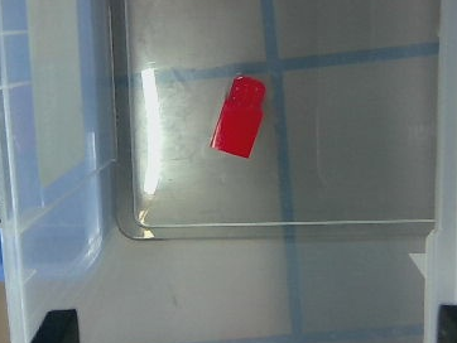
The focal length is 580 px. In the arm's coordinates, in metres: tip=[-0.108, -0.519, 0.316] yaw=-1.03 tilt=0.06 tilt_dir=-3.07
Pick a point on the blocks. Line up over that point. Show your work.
Blocks: pixel (240, 116)
Where the gripper would land: (235, 126)
Gap right in the picture ≈ 0.004 m
Gap up in the picture ≈ 0.008 m
Picture right, in the arm's axes = (cos(yaw), sin(yaw)) = (cos(-1.03), sin(-1.03)) = (0.515, -0.857)
Picture up, in the arm's axes = (-sin(yaw), cos(yaw)) = (0.857, 0.515)
Move = gap right × picture right + gap up × picture up = 0.004 × (0.515, -0.857) + 0.008 × (0.857, 0.515) = (0.009, 0.001) m
Goal = tip + move = (-0.108, -0.519) + (0.009, 0.001) = (-0.099, -0.518) m
Length of the move = √(0.009² + 0.001²) = 0.009 m
Already lined up (within 0.02 m)? 0.009 < 0.02, so yes
